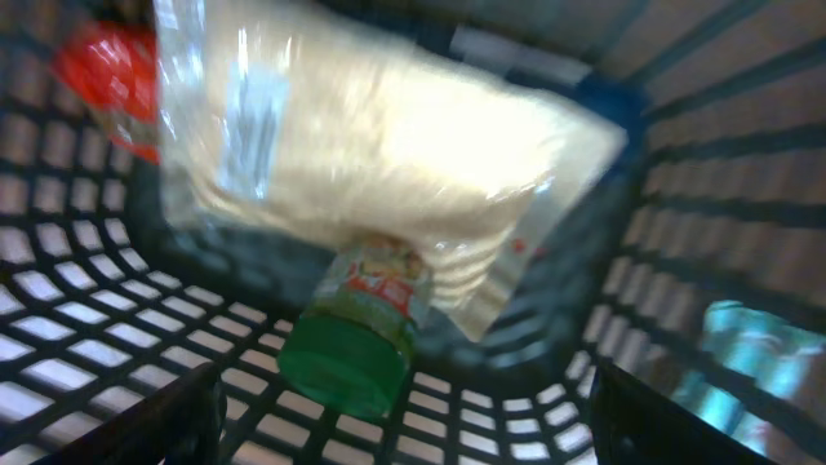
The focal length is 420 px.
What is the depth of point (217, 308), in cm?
30.1
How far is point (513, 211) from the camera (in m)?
0.222
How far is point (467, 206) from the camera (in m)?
0.225
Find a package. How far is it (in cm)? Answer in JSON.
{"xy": [342, 137], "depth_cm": 22.9}
